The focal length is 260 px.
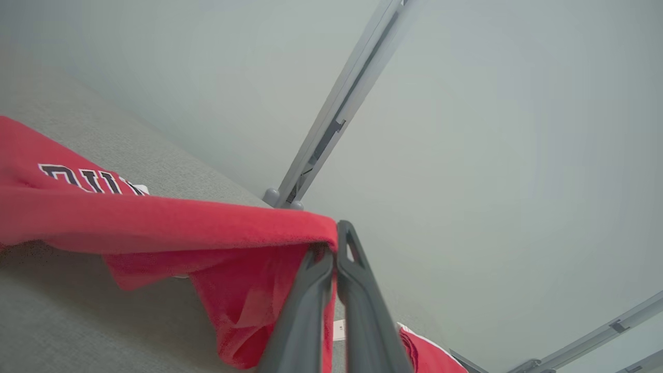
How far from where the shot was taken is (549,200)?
62.9 cm

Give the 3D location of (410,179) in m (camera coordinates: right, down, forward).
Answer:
(0.207, -0.070, 0.672)

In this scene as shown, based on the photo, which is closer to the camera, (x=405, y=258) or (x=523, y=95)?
(x=523, y=95)

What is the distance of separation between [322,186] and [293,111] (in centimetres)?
21.0

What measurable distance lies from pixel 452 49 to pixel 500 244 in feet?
1.674

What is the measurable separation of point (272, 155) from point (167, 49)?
14.38 inches

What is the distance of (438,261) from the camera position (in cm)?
74.3

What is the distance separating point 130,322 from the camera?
204mm

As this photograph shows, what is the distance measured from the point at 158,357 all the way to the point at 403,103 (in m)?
0.634

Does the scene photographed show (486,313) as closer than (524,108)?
No

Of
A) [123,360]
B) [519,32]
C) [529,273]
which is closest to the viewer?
[123,360]

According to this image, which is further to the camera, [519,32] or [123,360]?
[519,32]

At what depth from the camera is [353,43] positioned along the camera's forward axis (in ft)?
1.874

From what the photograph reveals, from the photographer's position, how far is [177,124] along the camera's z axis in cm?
69.4

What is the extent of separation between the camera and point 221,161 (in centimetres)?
71.7

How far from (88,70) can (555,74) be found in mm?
1163

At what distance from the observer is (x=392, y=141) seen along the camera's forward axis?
647mm

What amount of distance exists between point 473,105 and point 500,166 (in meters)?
0.165

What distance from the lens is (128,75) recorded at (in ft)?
2.172

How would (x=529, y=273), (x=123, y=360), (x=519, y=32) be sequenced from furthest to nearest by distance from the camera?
(x=529, y=273) → (x=519, y=32) → (x=123, y=360)

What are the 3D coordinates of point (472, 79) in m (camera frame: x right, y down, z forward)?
(0.316, -0.286, 0.569)

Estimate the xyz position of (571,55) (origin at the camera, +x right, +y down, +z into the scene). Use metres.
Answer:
(0.510, -0.320, 0.517)

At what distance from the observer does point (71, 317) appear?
185 mm
